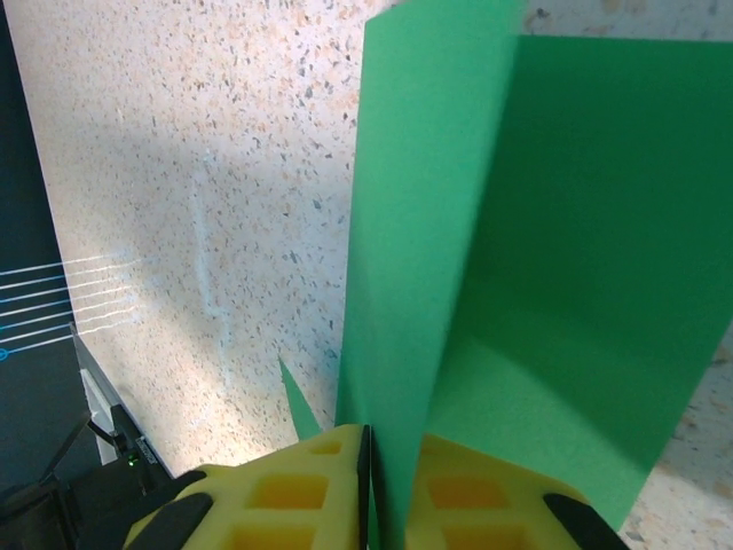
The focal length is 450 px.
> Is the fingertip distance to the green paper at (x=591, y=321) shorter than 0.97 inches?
no
